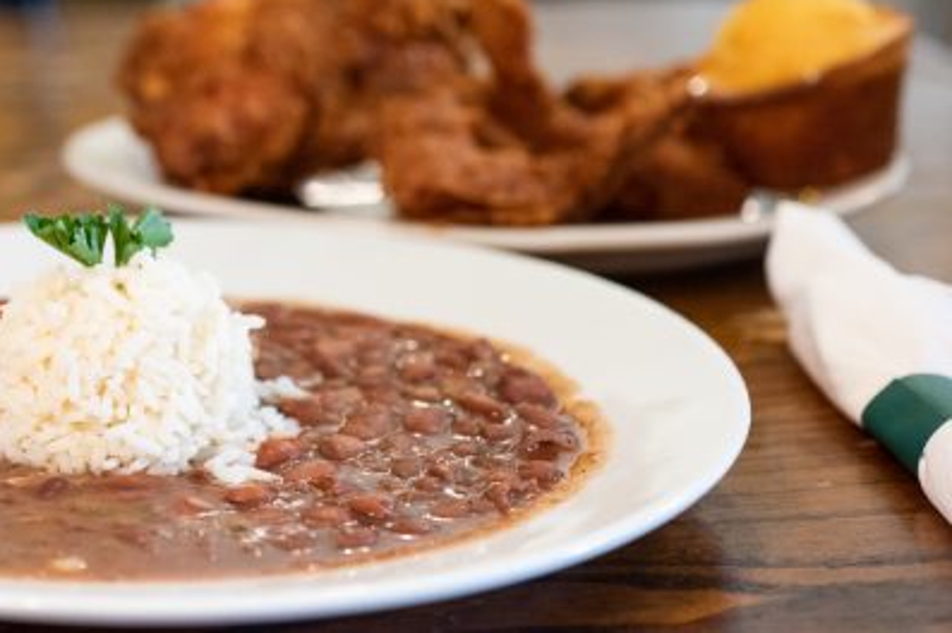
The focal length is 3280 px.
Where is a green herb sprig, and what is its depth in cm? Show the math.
Location: (99, 233)
Endpoints: (32, 233), (173, 236)
Apparent span = √((173 − 32)² + (236 − 233)²) = 141 px
Actual span ≈ 3.3 cm
Distance = focal length × actual span ÷ apparent span = 3280 × 3.3 ÷ 141 = 76.8 cm
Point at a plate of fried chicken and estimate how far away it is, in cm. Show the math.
Location: (423, 121)
Endpoints: (121, 63), (890, 193)
Apparent span = √((890 − 121)² + (193 − 63)²) = 780 px
Actual span ≈ 23.1 cm
Distance = focal length × actual span ÷ apparent span = 3280 × 23.1 ÷ 780 = 97.1 cm
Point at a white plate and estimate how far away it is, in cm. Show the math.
Location: (581, 240)
Endpoints: (63, 161), (898, 190)
Apparent span = √((898 − 63)² + (190 − 161)²) = 836 px
Actual span ≈ 22.8 cm
Distance = focal length × actual span ÷ apparent span = 3280 × 22.8 ÷ 836 = 89.5 cm
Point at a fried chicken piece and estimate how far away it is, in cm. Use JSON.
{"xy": [286, 65], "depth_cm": 99.3}
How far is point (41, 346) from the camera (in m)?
0.755
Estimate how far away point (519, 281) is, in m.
0.833
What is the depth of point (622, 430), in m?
0.748
